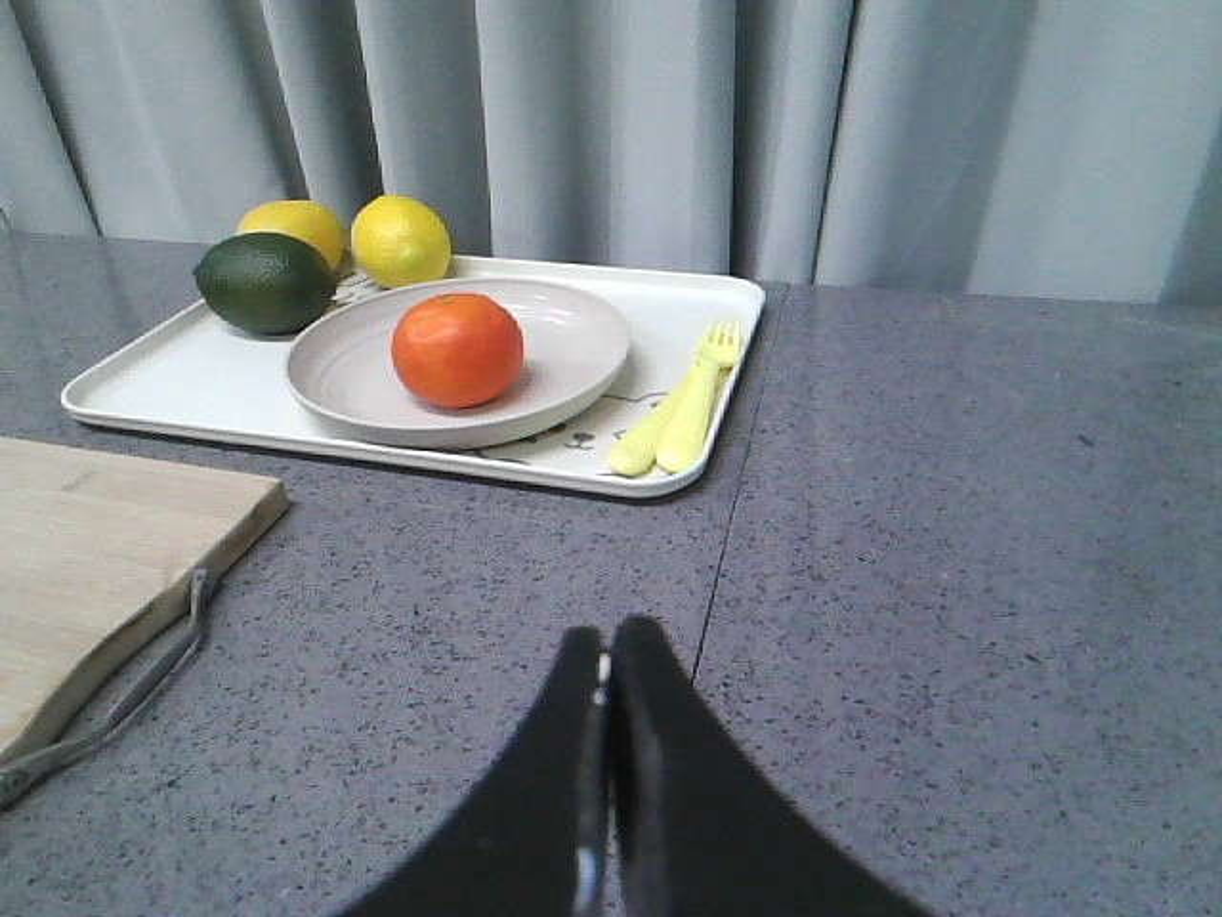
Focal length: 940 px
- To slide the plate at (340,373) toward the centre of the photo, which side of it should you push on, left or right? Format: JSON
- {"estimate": "left"}
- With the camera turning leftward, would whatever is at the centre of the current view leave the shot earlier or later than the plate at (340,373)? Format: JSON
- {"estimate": "earlier"}
